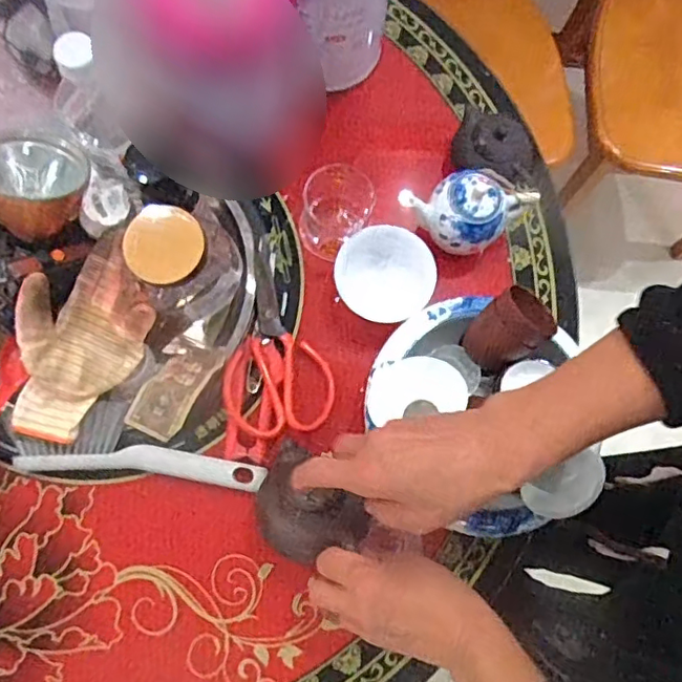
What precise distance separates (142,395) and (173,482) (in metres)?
0.084

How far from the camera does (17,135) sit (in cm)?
50.4

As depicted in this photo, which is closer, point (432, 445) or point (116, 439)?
point (432, 445)

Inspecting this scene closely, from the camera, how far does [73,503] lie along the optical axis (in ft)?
1.807

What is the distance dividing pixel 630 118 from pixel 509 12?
0.305 meters

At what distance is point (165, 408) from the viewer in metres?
0.557

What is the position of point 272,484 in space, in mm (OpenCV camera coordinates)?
(-57, 119, 506)

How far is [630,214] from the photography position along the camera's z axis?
128.0 centimetres

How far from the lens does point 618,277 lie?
4.310 feet

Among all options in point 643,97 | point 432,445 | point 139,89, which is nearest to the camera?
point 432,445

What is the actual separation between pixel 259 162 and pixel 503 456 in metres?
0.407

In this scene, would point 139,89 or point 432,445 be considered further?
point 139,89

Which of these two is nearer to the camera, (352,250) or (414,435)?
(414,435)

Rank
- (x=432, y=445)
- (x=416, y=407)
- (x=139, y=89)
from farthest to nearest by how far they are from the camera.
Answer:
1. (x=139, y=89)
2. (x=416, y=407)
3. (x=432, y=445)

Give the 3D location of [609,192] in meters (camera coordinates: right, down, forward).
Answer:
(0.550, -0.305, 1.252)

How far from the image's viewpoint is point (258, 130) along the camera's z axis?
0.602m

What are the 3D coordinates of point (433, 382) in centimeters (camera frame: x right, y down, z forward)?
(7.8, 3.5, 51.5)

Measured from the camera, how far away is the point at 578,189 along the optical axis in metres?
1.025

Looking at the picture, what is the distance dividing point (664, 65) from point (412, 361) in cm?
80.1

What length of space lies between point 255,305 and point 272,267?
46mm

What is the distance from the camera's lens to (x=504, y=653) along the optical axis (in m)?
0.394

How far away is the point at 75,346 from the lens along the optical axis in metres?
0.533
